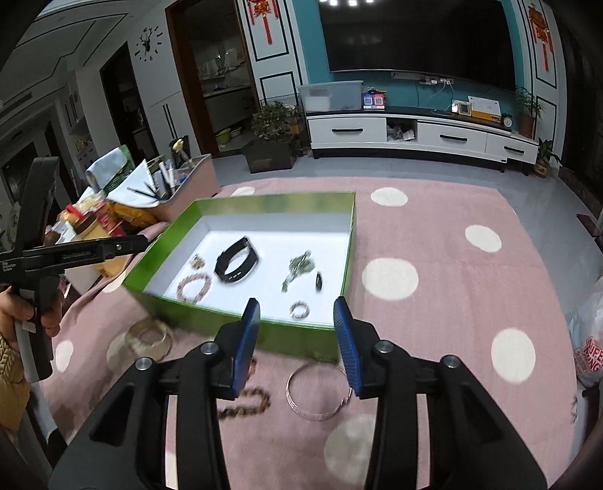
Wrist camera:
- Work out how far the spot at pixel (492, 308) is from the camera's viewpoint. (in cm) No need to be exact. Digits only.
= 20
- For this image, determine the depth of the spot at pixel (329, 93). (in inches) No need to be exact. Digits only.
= 57
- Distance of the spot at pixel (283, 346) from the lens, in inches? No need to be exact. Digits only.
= 8
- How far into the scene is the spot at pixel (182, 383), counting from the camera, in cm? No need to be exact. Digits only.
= 6
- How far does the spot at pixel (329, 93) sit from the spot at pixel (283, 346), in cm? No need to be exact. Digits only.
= 174
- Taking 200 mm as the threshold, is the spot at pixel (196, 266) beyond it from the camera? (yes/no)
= Yes.
